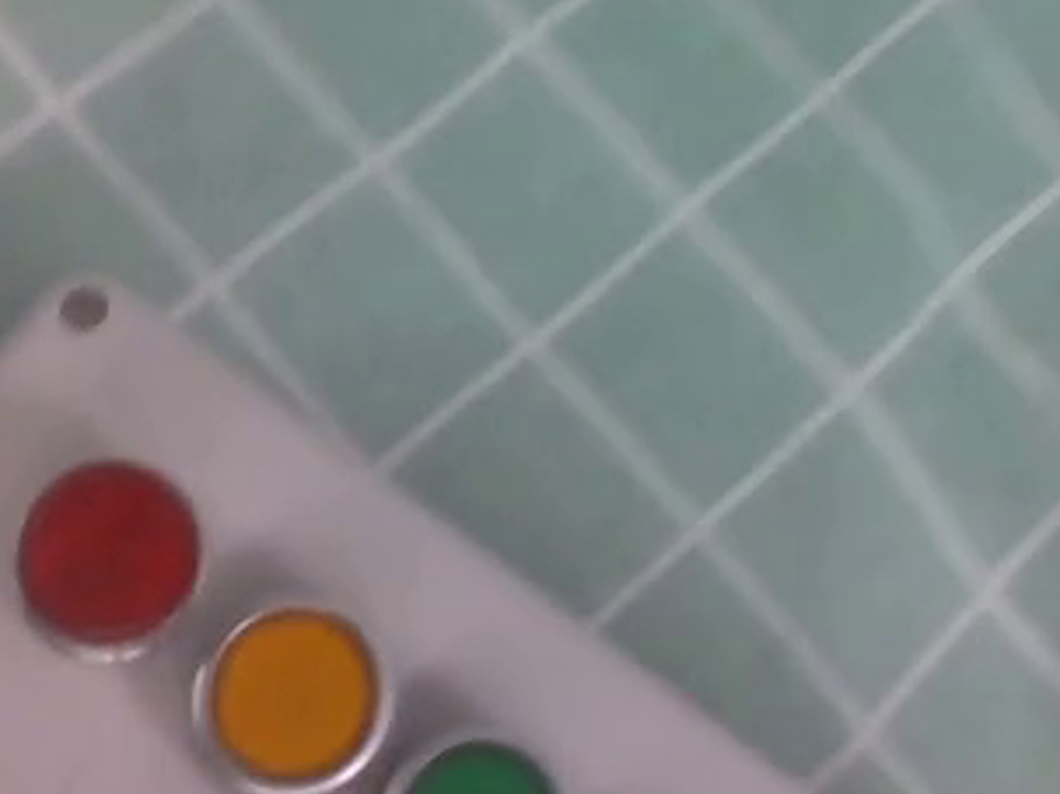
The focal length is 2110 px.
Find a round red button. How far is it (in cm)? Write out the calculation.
Pixel: (106, 540)
Edges: (43, 491), (169, 617)
Span in pixels = sqrt((169 - 43)**2 + (617 - 491)**2) = 178 px
Physical span ~ 2.6 cm
Depth = focal length * physical span / span in pixels = 2110 * 2.6 / 178 = 30.8 cm
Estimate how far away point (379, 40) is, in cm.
42.9
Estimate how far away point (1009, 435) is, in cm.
42.4
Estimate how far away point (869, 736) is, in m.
0.397
